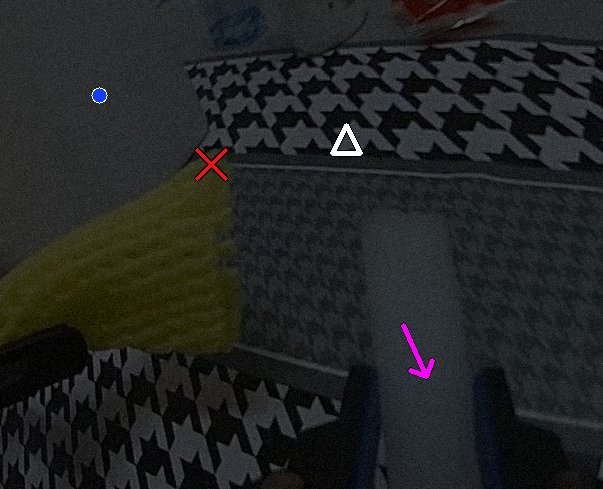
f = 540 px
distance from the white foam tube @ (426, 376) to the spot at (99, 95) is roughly 22.5cm
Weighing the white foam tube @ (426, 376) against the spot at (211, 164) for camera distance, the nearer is the white foam tube @ (426, 376).
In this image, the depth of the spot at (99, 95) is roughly 26.2cm.
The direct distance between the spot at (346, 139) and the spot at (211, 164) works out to 13.7cm.
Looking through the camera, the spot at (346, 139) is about 28.6cm away.
